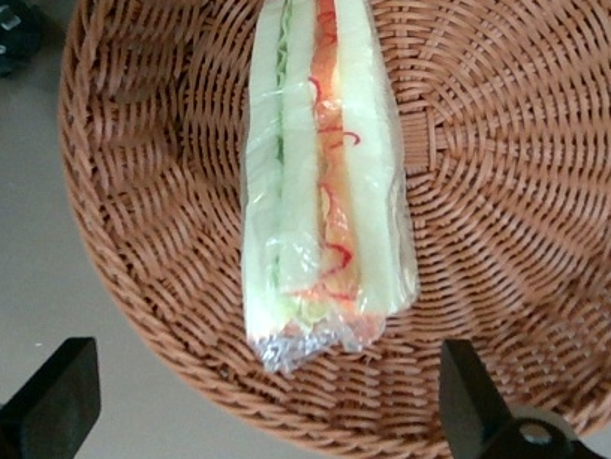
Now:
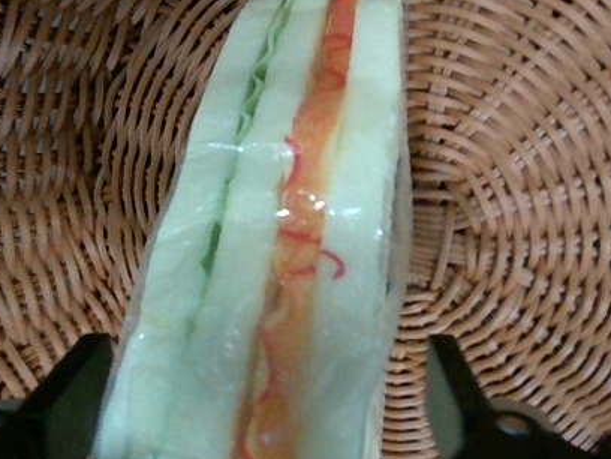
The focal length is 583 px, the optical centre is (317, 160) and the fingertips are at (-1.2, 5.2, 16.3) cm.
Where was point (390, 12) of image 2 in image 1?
out of view
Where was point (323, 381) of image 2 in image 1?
[361, 200]
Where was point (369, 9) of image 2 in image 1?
out of view
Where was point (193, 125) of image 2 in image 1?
[249, 88]
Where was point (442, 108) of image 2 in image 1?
[406, 45]
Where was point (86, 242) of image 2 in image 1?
[184, 204]
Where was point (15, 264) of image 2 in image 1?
[144, 224]
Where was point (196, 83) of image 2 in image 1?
[239, 71]
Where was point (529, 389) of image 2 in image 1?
[514, 224]
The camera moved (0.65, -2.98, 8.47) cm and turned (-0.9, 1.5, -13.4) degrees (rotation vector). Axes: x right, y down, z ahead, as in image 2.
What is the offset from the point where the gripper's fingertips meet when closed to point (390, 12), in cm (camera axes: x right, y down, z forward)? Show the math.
Match in image 1: out of view, so can't triangulate
Estimated depth ≈ 15.4 cm
Right of the camera = (x − centre x) × depth / focal length = (390 − 317) × 15.4 / 583 = 1.9 cm
Down from the camera = (y − centre y) × depth / focal length = (12 − 160) × 15.4 / 583 = -3.9 cm
From the fingertips = (right, down, depth) − fingertips = (1.9, -3.9, 15.4) − (-1.2, 5.2, 16.3) = (3.1, -9.1, -0.9) cm
Would the fingertips close on that exact spot? no
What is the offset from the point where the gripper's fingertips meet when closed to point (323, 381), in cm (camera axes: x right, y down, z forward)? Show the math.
Match in image 1: (361, 200)
Lens distortion: small
Without the rotation = (361, 200) rotated by (0.9, -1.5, 13.4) degrees = (336, 198)
Shift in y = 198 − 381 = -183 px
Pixels from centre = 198 − 160 = 38 px
Depth = (focal length × move down − pixels from centre × move ahead) / shift = (583 × (-2.98) − 38 × 8.47) / (-183) = (-1737.34 − 321.86) / (-183) = -2059.2 / (-183) = 11.3 cm
Right of the camera = (x − centre x) × depth / focal length = (323 − 317) × 11.3 / 583 = 0.1 cm
Down from the camera = (y − centre y) × depth / focal length = (381 − 160) × 11.3 / 583 = 4.3 cm
From the fingertips = (right, down, depth) − fingertips = (0.1, 4.3, 11.3) − (-1.2, 5.2, 16.3) = (1.3, -0.9, -5.0) cm
Would the fingertips close on that exact spot? maybe
